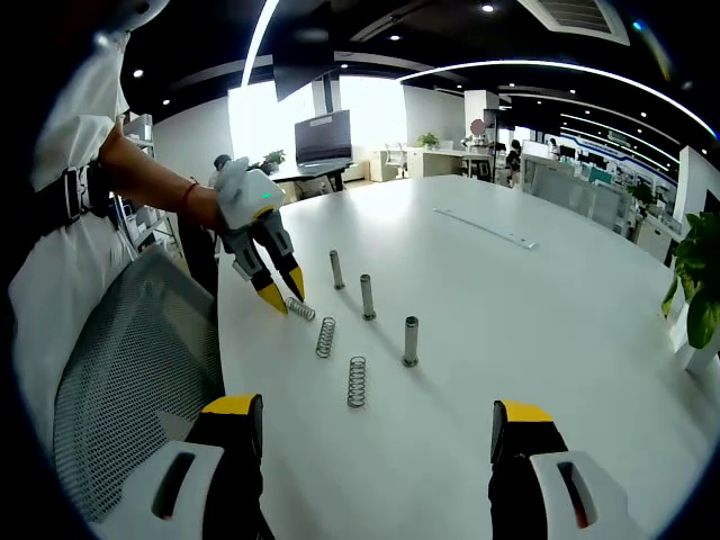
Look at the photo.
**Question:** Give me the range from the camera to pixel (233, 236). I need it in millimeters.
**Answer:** roughly 253mm

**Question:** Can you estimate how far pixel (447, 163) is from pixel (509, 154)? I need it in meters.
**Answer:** roughly 1.212m

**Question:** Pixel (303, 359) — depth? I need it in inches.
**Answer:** roughly 9.7in

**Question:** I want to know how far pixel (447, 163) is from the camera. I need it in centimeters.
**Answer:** roughly 360.5cm

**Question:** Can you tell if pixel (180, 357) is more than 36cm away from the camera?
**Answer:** no

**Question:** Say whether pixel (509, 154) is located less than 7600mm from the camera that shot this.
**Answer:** yes

